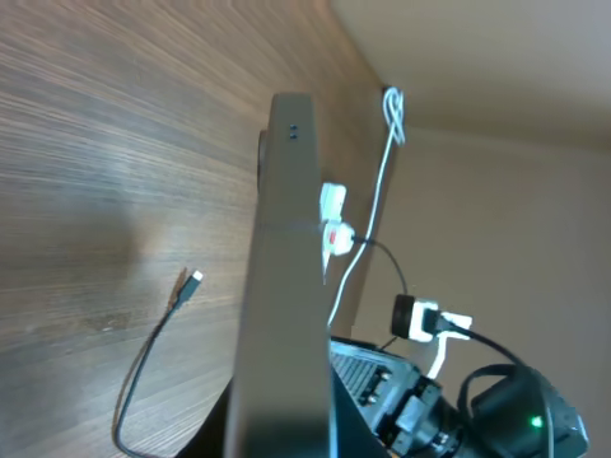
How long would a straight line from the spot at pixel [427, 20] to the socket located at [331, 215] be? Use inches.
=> 11.4in.
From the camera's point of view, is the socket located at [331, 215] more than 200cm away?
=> Nope.
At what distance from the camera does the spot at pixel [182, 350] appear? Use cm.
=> 41.3cm.
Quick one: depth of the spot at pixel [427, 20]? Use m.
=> 0.519m.
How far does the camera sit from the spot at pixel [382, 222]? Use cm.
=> 101.0cm.
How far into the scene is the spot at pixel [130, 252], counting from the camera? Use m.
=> 0.320m.
